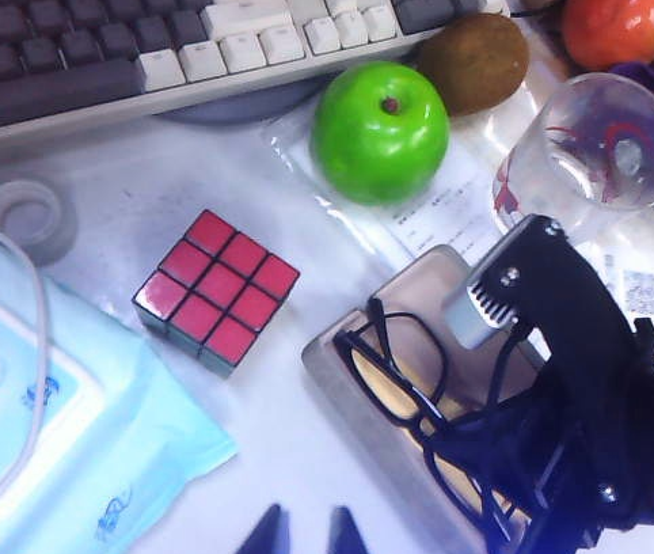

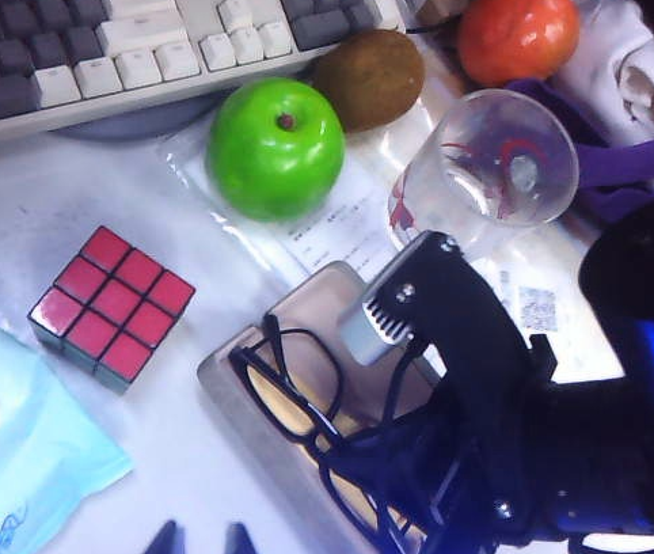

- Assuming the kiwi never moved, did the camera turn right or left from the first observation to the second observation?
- right
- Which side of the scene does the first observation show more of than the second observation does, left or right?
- left
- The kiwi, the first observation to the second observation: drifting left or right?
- left
